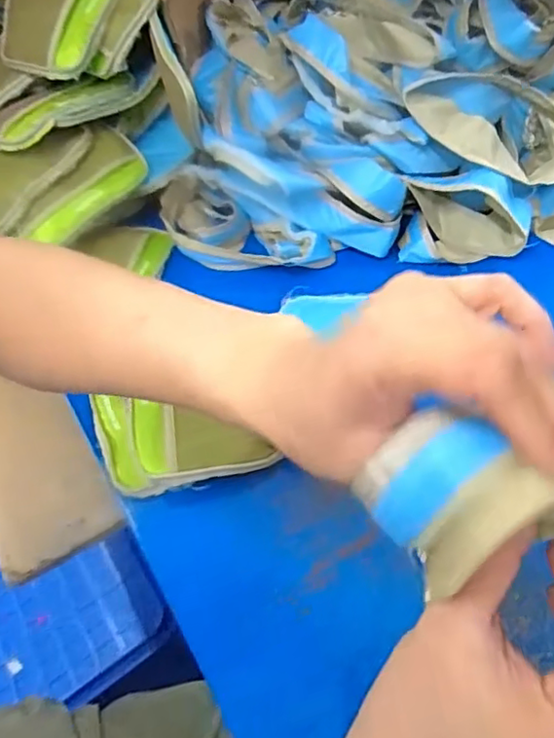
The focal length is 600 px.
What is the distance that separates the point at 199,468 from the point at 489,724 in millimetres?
380

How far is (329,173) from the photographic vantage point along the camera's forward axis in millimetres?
676

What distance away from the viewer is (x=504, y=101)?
0.654m

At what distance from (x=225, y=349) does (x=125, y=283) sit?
84mm

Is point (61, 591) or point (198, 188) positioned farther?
point (61, 591)

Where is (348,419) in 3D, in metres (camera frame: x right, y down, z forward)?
(0.030, 0.017, 0.225)

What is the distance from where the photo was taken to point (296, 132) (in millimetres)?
723

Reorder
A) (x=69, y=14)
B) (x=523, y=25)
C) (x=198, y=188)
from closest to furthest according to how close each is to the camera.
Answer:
(x=523, y=25) → (x=69, y=14) → (x=198, y=188)

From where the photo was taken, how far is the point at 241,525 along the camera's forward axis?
0.545 m

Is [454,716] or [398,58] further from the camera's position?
[398,58]

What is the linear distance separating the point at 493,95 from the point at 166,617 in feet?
2.533

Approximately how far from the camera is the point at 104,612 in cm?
87.7

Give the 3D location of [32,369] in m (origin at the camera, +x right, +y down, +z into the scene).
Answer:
(-0.121, -0.004, 0.351)

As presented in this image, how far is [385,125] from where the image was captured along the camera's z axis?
65.5 centimetres

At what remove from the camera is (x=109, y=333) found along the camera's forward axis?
31.2cm

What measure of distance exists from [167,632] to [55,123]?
2.091ft

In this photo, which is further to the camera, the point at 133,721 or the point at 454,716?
the point at 133,721

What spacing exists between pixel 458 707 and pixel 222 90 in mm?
755

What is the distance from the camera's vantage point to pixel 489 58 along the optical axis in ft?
2.239

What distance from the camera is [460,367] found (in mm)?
181

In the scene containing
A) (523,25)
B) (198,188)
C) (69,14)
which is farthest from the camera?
(198,188)

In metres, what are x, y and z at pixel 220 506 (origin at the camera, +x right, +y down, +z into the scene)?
(-0.039, 0.115, 0.560)

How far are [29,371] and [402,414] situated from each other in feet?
0.726
